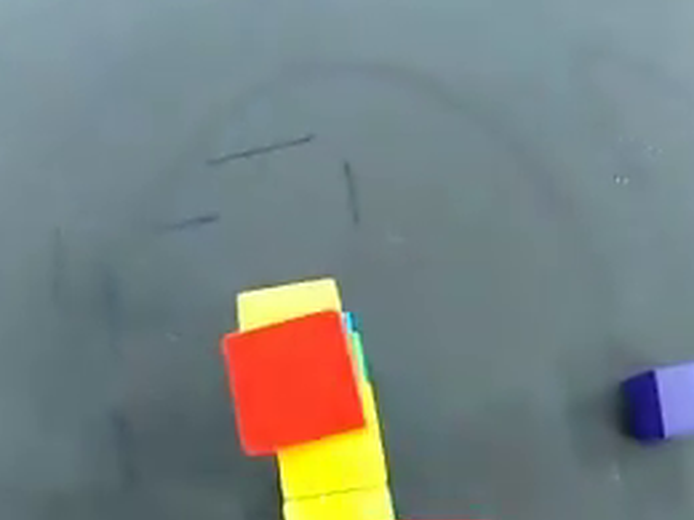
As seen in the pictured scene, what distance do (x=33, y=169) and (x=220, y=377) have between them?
18.6cm

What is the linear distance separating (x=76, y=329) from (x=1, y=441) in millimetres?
75

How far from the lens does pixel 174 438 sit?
24.3 centimetres

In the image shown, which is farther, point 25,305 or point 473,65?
point 473,65

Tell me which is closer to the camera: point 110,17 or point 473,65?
point 473,65

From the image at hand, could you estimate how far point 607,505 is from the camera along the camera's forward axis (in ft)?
0.710

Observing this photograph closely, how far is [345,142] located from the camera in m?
0.292

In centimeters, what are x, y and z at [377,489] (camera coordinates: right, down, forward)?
(0.8, 6.4, 14.7)

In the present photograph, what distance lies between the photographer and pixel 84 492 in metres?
0.236

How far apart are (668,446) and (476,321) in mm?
112

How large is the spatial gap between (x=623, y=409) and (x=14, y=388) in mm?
309

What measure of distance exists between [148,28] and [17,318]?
20.0 centimetres

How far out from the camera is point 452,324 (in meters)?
0.252

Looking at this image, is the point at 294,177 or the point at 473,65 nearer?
the point at 294,177

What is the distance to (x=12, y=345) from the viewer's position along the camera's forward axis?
26.7 centimetres

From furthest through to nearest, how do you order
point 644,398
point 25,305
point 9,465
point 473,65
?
point 473,65 > point 25,305 > point 9,465 > point 644,398

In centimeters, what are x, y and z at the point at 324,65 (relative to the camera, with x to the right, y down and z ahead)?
(-1.6, -11.3, 31.3)

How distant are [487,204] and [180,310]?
0.520ft

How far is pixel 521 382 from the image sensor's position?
24.0cm

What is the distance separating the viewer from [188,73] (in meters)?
0.320

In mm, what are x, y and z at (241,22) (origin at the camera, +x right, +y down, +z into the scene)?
(-70, -152, 332)

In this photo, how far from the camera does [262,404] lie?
12.8 centimetres

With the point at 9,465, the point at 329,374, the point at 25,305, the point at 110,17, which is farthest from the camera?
the point at 110,17
